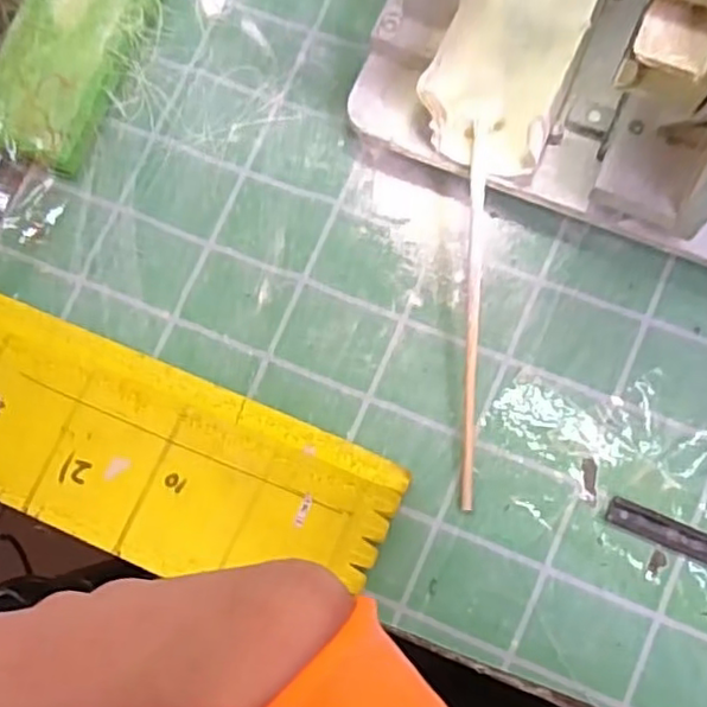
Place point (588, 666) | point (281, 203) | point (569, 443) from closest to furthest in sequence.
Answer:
point (588, 666) → point (569, 443) → point (281, 203)

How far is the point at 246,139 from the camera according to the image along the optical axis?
0.37 meters

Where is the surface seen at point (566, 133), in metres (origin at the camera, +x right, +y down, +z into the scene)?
(0.087, -0.087, 0.335)

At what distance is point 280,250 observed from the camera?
1.149ft

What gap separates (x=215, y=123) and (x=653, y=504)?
259 mm

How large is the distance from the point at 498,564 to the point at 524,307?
0.366ft

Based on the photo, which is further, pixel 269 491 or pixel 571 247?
pixel 571 247

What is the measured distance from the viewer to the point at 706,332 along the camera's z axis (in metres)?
0.33

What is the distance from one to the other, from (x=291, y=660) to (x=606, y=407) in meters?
0.28

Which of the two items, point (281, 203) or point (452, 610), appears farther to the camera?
point (281, 203)

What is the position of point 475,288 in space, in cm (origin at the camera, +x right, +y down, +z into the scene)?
(4.9, -2.4, 32.1)

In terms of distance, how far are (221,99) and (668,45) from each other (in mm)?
220

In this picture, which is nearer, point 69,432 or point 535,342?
point 69,432

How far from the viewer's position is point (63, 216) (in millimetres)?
356

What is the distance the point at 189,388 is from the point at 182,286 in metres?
0.06

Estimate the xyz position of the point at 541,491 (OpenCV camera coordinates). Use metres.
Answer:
(0.078, 0.060, 0.313)

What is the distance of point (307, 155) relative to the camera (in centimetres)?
36.4

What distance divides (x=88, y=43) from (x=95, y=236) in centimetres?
9.1

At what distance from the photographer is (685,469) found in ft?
1.03

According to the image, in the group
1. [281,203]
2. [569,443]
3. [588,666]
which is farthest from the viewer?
[281,203]

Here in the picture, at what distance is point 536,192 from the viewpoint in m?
0.33

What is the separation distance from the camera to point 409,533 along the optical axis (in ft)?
1.01

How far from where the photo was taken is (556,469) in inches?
12.42
